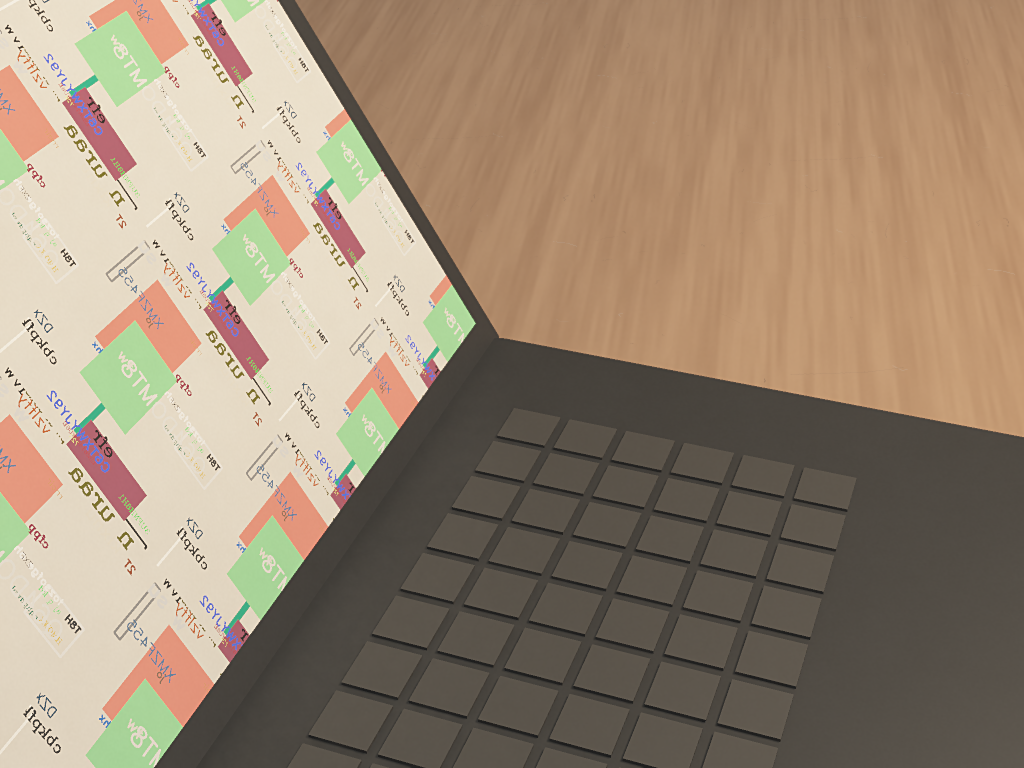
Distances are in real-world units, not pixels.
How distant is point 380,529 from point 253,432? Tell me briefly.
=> Close to 51 mm.
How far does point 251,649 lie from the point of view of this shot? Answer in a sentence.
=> I'd estimate 394 mm.
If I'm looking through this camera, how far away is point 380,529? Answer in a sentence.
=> It's roughly 442 mm from the lens.
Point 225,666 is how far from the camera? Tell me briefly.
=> Roughly 384 mm.
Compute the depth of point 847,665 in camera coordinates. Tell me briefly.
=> Approximately 395 mm.
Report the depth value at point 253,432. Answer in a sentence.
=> The depth is 416 mm.
